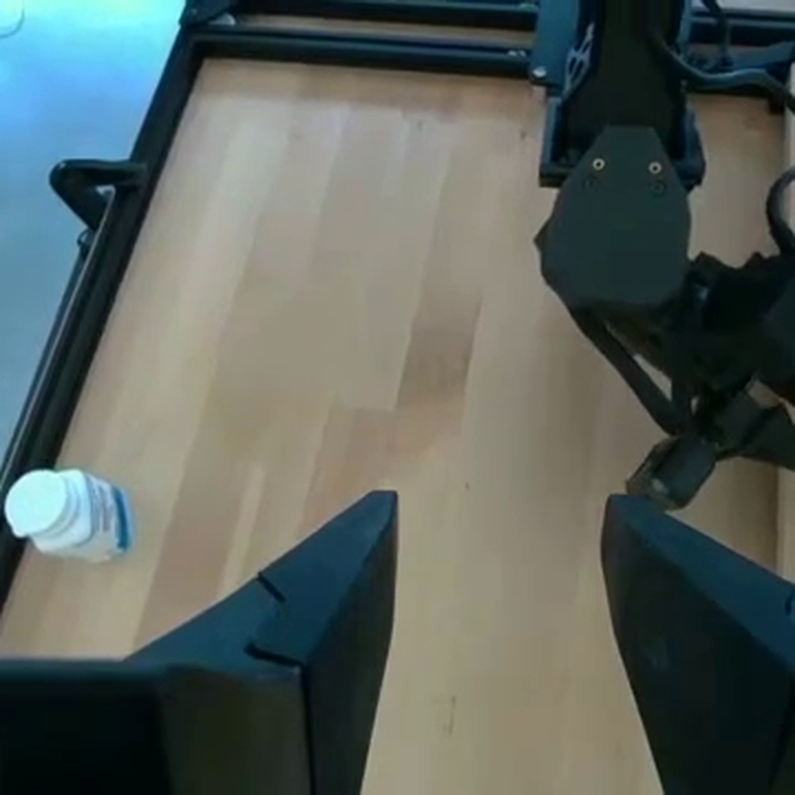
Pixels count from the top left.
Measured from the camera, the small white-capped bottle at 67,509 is 43cm away.
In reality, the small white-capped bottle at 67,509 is 5cm wide.
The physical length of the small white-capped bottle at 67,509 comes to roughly 8cm.
